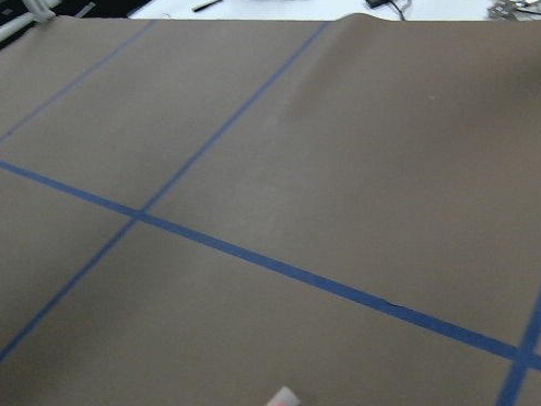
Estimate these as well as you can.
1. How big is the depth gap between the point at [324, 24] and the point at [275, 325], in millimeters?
297 mm
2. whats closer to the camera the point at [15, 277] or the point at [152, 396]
the point at [152, 396]
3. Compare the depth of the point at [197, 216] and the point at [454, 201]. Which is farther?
the point at [197, 216]
